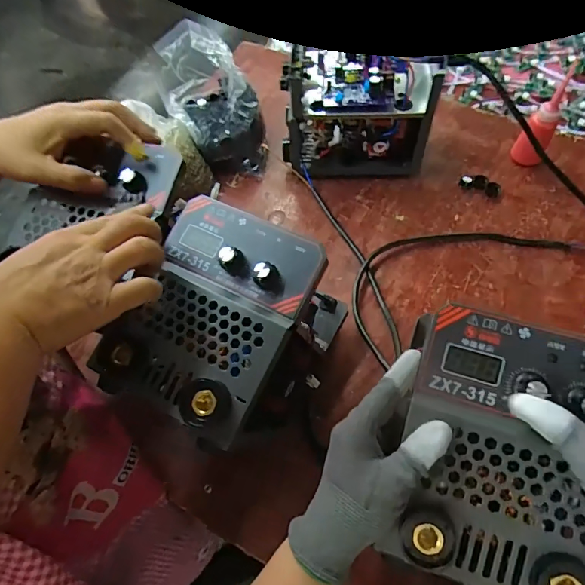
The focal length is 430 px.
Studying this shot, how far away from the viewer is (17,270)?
0.309m

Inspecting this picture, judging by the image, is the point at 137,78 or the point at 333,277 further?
the point at 137,78

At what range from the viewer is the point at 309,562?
0.291 m

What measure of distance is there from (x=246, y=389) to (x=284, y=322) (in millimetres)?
63

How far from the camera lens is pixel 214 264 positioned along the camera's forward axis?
39.6cm

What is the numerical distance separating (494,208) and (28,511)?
2.330ft

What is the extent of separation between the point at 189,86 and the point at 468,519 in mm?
751

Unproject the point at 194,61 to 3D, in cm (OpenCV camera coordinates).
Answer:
(-17.8, -41.8, 77.5)

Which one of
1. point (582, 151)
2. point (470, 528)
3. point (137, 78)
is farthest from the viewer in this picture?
point (137, 78)

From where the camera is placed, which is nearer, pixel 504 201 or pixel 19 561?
pixel 19 561

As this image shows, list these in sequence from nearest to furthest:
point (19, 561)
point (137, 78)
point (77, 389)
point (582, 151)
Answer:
point (19, 561) < point (77, 389) < point (582, 151) < point (137, 78)

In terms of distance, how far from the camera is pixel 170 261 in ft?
1.329

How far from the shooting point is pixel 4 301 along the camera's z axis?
295mm

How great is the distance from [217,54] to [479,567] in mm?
693

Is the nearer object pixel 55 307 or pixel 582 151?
pixel 55 307

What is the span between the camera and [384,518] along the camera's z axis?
11.32 inches

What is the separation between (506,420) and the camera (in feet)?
0.995

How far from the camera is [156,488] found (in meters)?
0.509

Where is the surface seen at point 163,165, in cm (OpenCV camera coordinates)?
(-13.6, -13.4, 45.1)

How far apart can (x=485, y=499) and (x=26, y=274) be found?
1.193 feet

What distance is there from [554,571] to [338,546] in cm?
14.3

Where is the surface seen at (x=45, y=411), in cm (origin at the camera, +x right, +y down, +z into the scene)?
(-21.7, 10.5, 37.7)

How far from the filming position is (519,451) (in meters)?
0.298
